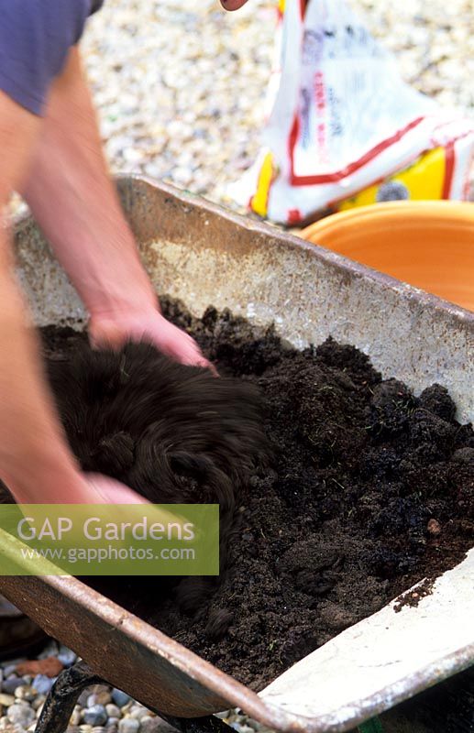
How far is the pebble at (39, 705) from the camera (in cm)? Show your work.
Edge pixels: (44, 696), (35, 717)
True span ≈ 5.2 cm
Apparent span = √((44 - 35)² + (717 - 696)²) = 23 px
Focal length ≈ 960 px
Distance from the camera = focal length × true span / apparent span = 960 × 5.2 / 23 = 217.0 cm
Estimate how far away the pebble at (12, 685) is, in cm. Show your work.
Edge pixels: (0, 683), (22, 683)
True span ≈ 5.2 cm
Apparent span = 22 - 0 = 22 px
Distance from the camera = focal length × true span / apparent span = 960 × 5.2 / 22 = 226.9 cm
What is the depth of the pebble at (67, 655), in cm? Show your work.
Edge pixels: (60, 646), (73, 663)
True span ≈ 5.0 cm
Apparent span = √((73 - 60)² + (663 - 646)²) = 21 px
Distance from the camera = focal length × true span / apparent span = 960 × 5.0 / 21 = 228.6 cm
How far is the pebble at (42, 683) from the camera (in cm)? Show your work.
Edge pixels: (46, 676), (37, 693)
True span ≈ 4.3 cm
Apparent span = √((46 - 37)² + (693 - 676)²) = 19 px
Distance from the camera = focal length × true span / apparent span = 960 × 4.3 / 19 = 217.3 cm
